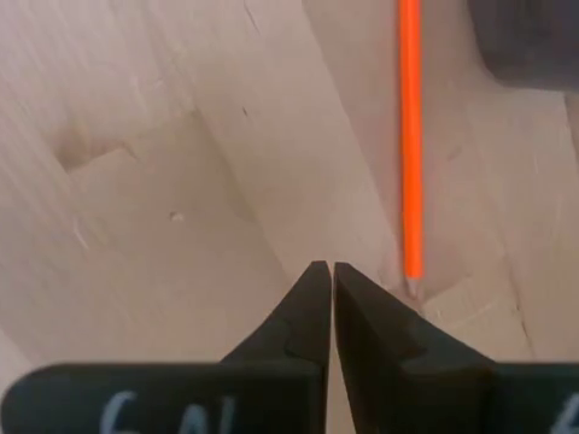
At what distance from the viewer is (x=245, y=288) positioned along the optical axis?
155 millimetres

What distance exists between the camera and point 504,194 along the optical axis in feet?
0.560

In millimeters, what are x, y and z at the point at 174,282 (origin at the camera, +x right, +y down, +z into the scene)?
(-43, 25, 148)

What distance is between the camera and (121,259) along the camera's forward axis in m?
0.142

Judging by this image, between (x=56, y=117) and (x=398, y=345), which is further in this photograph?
(x=56, y=117)

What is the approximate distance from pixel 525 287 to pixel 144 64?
192 mm

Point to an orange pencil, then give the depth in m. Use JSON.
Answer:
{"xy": [409, 133], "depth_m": 0.150}

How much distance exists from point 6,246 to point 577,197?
9.35 inches

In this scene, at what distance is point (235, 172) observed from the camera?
144 mm

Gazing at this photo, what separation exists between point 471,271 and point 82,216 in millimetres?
162

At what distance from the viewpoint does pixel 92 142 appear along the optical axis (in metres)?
0.131

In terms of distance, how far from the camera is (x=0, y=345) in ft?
0.460

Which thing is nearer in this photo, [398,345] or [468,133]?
[398,345]

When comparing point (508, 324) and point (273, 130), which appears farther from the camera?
point (508, 324)

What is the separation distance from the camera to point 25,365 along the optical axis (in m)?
0.144

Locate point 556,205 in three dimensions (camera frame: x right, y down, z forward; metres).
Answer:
(0.126, -0.005, 0.178)

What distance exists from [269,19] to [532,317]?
0.184 meters

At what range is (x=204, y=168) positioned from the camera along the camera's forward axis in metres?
0.141
